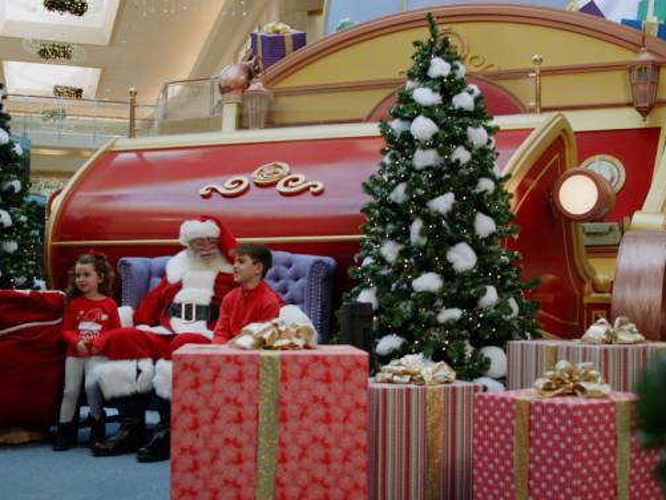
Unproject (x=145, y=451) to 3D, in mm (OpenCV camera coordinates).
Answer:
(-869, 934, 4603)

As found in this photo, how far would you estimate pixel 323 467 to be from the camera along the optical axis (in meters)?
3.01

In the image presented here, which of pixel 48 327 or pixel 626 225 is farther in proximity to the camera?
pixel 626 225

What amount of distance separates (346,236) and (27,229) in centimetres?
249

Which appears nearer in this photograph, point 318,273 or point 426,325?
point 426,325

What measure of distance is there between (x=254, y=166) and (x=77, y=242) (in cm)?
136

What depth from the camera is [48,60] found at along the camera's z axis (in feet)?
91.6

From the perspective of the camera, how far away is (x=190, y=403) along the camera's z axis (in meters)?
3.00

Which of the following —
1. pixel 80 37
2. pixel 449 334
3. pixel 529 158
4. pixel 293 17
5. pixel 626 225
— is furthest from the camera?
pixel 80 37

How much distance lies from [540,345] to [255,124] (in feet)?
14.0

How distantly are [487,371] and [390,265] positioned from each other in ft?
2.22

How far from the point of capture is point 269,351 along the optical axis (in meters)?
3.07

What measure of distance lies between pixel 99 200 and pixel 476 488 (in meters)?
4.38

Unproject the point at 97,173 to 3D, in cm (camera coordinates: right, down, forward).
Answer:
(-168, -55, 711)

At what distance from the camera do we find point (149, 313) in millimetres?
5652

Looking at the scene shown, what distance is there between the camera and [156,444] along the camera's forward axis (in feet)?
15.3

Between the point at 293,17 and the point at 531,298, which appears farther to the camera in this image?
the point at 293,17

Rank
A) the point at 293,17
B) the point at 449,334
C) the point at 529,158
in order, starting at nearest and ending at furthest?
the point at 449,334, the point at 529,158, the point at 293,17

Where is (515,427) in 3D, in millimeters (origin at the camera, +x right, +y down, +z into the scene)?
(551, 537, 2987)

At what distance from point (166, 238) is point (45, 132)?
1641 cm

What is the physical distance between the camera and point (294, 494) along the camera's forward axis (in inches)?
118

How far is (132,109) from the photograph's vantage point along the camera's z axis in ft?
26.2

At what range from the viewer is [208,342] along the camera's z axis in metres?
5.06
